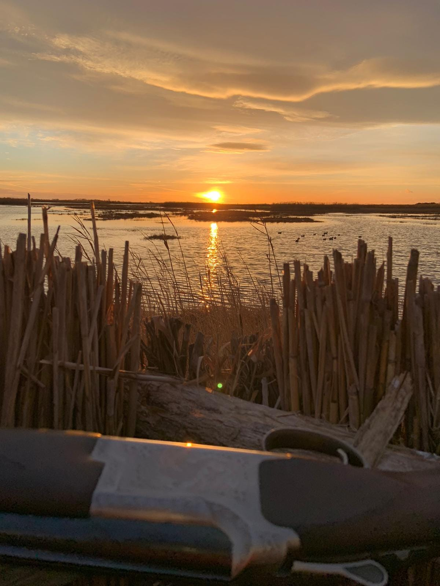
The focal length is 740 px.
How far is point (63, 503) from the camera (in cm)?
122.8
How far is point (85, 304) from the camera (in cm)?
158.6
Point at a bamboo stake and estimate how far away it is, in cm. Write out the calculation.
Location: (135, 363)
Endpoints: (130, 436), (138, 283)
Span in pixels = √((138 - 130)² + (436 - 283)²) = 153 px
Real span ≈ 34.8 cm
Depth = focal length · real span / span in pixels = 740 · 34.8 / 153 = 168.3 cm
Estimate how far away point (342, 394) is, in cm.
171.2
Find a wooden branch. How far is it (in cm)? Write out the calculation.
Location: (112, 371)
Endpoints: (39, 361), (178, 382)
Span in pixels = √((178 - 39)² + (382 - 361)²) = 141 px
Real span ≈ 31.2 cm
Depth = focal length · real span / span in pixels = 740 · 31.2 / 141 = 163.7 cm
